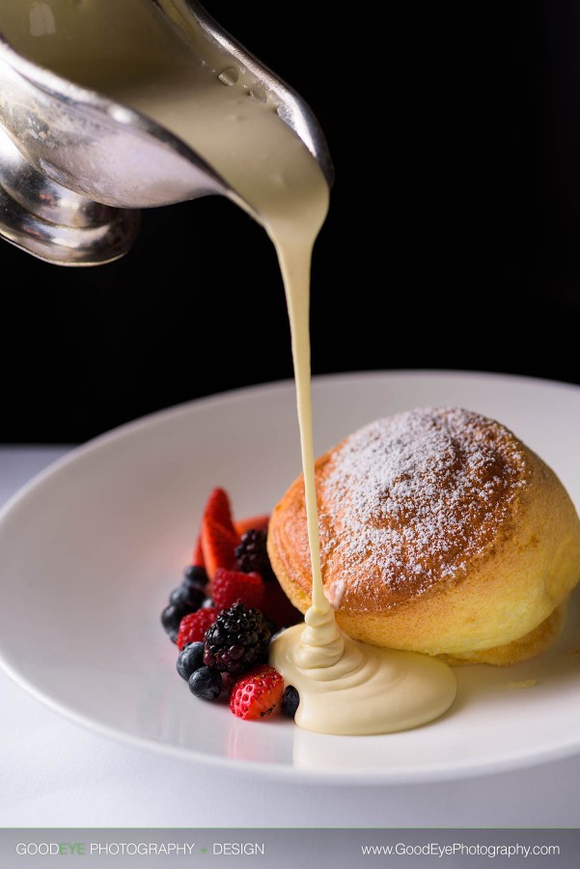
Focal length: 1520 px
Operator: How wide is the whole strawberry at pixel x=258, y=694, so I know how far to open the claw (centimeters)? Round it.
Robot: 2 centimeters
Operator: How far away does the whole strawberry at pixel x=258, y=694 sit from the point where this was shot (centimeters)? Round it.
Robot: 50 centimeters
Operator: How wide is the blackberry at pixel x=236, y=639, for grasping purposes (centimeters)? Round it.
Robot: 2 centimeters
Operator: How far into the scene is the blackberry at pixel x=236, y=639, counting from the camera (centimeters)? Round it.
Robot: 52 centimeters
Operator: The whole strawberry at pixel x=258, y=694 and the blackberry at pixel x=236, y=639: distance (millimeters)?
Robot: 25 millimeters
